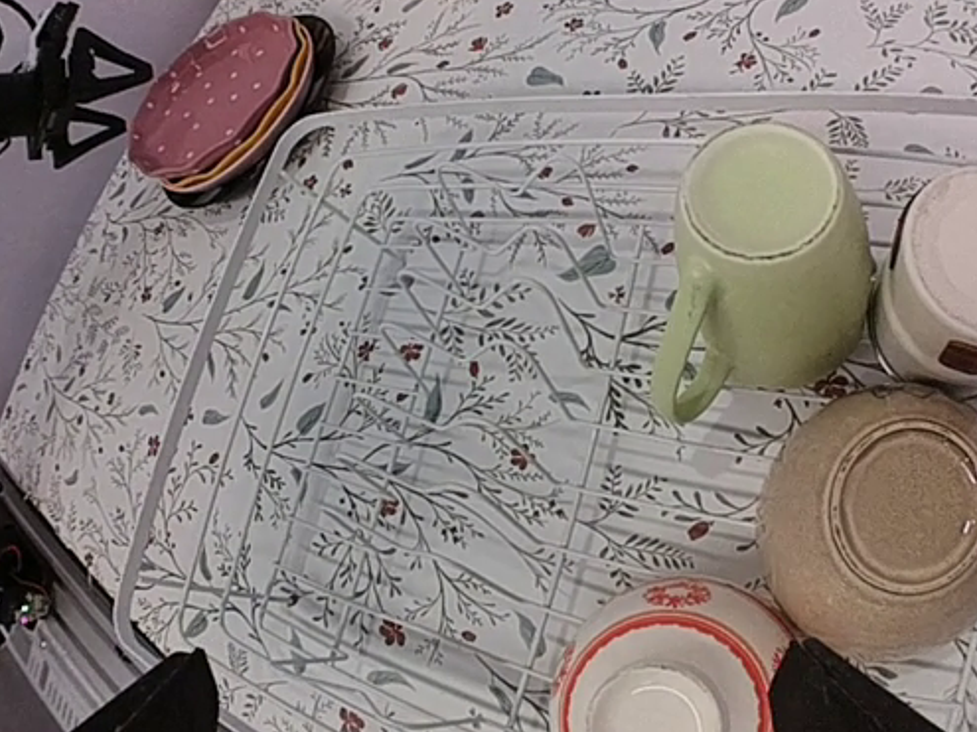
Would the pale green cup at (772, 255) be in the half of this photo touching the neighbouring image if the neighbour went on the left?
no
Does the tan bowl at (891, 496) fall inside the left half of the frame?
no
